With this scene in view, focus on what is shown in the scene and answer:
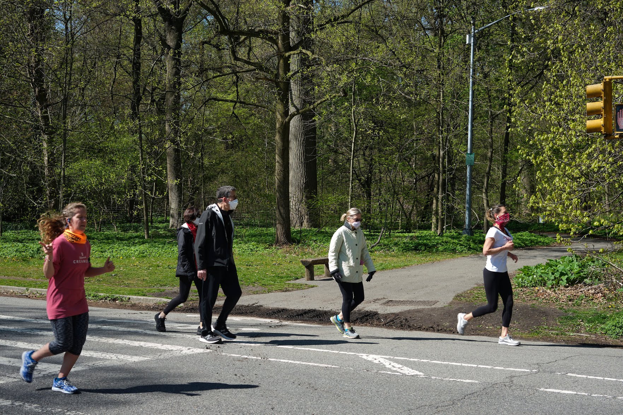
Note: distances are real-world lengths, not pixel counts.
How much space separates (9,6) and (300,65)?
492 inches

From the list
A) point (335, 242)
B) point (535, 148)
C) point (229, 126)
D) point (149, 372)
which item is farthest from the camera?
point (229, 126)

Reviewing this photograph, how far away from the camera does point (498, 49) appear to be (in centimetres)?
2984

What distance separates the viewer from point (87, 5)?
2366 cm

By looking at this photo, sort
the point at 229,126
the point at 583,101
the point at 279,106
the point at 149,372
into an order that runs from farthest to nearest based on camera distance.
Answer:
the point at 229,126 → the point at 279,106 → the point at 583,101 → the point at 149,372

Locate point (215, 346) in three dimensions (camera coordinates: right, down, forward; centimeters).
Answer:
(-128, 186, 783)

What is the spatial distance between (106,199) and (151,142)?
5.50 m

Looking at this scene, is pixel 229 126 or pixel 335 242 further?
pixel 229 126

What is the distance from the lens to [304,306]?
11.5 meters

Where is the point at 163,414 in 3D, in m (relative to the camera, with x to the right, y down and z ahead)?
(-1.24, 1.74, 4.91)

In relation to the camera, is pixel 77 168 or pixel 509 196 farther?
pixel 509 196

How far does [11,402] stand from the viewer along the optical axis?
17.0 feet

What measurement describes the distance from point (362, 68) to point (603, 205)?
418 inches

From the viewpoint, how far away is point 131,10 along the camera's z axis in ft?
74.1

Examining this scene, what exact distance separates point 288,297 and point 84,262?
7.24 m

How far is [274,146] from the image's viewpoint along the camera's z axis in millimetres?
36219

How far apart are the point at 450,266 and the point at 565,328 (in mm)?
7784

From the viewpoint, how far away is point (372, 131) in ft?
83.9

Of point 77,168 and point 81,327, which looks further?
point 77,168

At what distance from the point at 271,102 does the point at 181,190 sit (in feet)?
20.8

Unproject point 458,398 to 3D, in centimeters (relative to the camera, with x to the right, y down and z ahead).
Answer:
(136, 177, 541)

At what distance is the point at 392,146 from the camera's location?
30.0 m

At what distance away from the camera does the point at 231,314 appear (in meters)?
10.9
